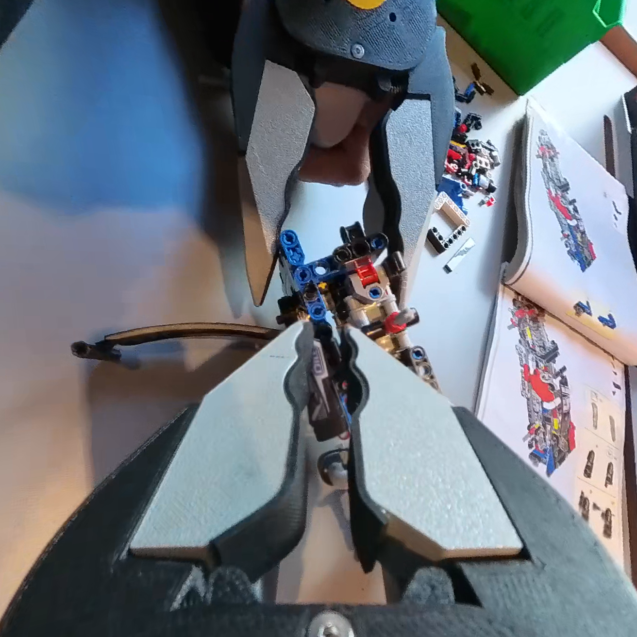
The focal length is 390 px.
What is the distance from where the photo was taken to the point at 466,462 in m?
0.076

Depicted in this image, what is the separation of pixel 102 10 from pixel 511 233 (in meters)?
0.368

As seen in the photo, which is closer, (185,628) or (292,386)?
(185,628)

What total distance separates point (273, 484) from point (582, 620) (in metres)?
0.052

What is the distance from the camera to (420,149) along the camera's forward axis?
0.199 metres

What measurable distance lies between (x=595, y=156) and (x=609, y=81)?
185 millimetres

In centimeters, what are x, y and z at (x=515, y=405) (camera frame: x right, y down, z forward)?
(16.8, 7.6, 32.3)

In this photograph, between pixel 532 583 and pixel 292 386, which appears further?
pixel 292 386

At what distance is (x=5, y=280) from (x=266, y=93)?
0.505 ft

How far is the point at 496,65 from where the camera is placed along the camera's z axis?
472 mm

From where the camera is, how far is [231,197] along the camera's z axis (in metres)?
0.273

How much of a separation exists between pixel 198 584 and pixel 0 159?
25.1 cm

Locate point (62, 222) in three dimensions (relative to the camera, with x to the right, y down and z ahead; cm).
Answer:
(-13.7, -4.9, 22.2)

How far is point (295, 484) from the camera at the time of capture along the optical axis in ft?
0.238

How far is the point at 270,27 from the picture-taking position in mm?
183

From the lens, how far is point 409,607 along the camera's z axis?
0.048 m

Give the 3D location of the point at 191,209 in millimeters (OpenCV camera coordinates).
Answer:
(-79, -66, 258)

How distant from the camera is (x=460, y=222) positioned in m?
0.361

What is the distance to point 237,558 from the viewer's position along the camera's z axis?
0.200 feet

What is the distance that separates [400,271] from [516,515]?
0.423 ft
